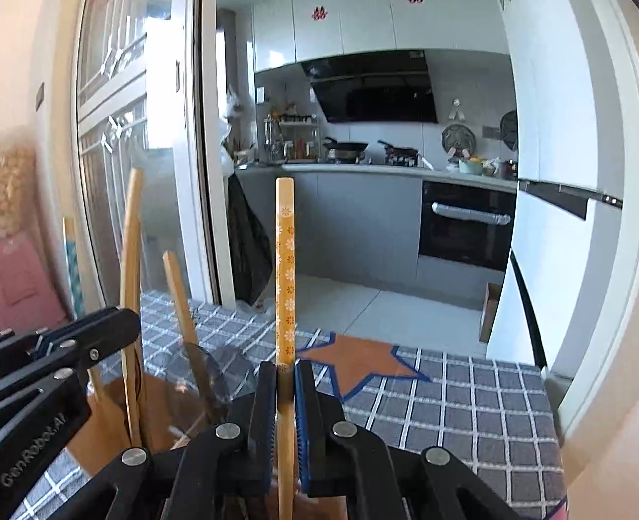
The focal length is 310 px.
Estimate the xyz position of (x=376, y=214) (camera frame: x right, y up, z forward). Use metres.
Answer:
(0.352, 0.281, 1.832)

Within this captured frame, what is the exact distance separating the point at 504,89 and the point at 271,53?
170.6 cm

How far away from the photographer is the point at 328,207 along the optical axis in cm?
197.6

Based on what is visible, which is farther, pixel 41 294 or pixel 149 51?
pixel 41 294

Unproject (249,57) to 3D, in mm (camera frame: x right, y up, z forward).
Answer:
(-502, 1663, 2034)

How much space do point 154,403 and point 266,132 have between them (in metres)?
2.427

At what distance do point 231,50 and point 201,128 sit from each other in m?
2.269

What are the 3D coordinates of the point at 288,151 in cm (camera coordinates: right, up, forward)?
(-23.3, 89.9, 240.0)

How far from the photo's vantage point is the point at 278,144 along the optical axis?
7.668 feet

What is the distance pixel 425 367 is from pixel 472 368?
0.070 meters

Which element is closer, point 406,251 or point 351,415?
point 351,415

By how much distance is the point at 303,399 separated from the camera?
0.090m

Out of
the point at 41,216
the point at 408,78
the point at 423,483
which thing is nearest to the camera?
the point at 423,483

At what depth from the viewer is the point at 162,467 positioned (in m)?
0.056

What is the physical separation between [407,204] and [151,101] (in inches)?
58.62

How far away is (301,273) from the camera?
7.276 ft

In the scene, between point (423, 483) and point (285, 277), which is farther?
point (285, 277)

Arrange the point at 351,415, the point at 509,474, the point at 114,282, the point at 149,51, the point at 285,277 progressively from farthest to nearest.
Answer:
the point at 114,282 → the point at 149,51 → the point at 351,415 → the point at 509,474 → the point at 285,277

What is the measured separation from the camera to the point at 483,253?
158.3 centimetres

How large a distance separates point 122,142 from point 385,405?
2.557 ft

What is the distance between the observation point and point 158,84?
474 mm

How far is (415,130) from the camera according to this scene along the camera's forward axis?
6.608 ft

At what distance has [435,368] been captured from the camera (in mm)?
365
